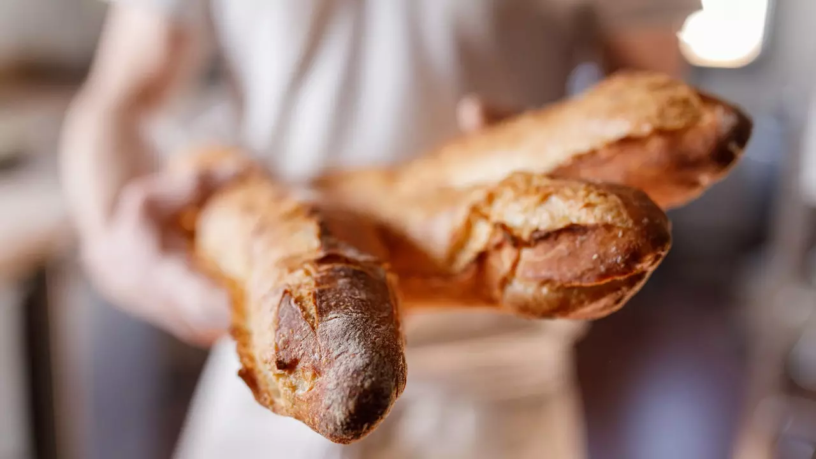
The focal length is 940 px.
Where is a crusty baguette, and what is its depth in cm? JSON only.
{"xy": [590, 144], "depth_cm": 54.7}
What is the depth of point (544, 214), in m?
0.482
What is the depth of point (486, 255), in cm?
51.5
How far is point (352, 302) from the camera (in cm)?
43.9
